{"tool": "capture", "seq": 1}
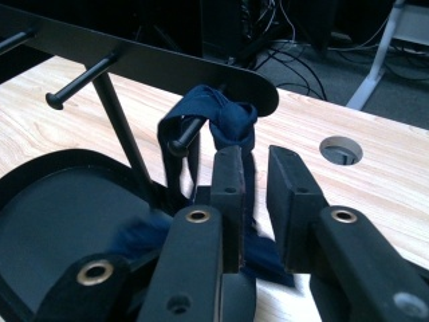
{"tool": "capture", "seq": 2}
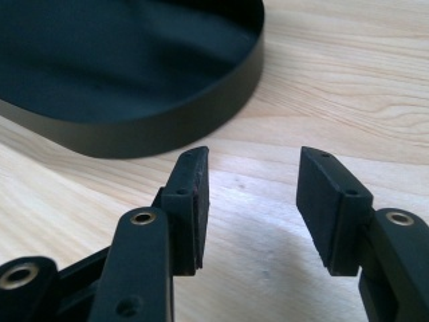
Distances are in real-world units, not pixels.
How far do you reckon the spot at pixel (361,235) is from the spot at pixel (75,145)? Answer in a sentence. In the real scene, the spot at pixel (361,235) and the spot at pixel (75,145) are separated by 5.5 in, point to point.
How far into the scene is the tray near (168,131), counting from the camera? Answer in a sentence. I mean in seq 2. Seen from the camera, the tray near (168,131) lies at a depth of 5.5 in.
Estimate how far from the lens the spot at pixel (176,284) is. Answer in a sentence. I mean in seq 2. The estimated depth of the spot at pixel (176,284) from the camera is 4.6 in.
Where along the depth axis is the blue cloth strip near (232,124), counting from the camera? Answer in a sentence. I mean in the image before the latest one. The blue cloth strip near (232,124) lies at roughly 4.0 in from the camera.
